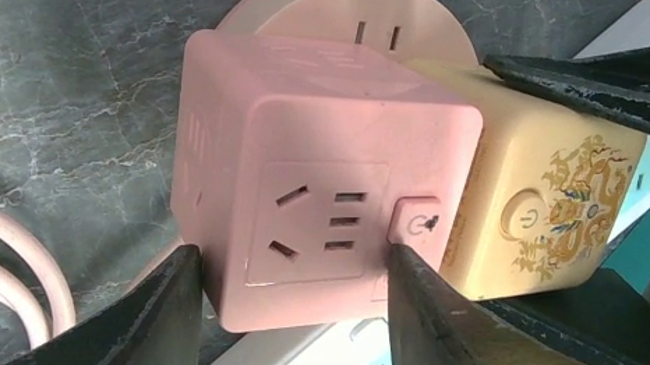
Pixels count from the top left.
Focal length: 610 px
(1) For the next grasp on the round pink disc, shift left or shift right?
Options: left | right
Solution: right
(2) how much left or right till im lined up with the pink cube socket
I need it in cm.
Solution: 0.7 centimeters to the right
(3) What's the remaining forward stroke to the round pink disc?
Options: 44.0 centimeters | 7.7 centimeters | 24.6 centimeters | 13.8 centimeters
Solution: 7.7 centimeters
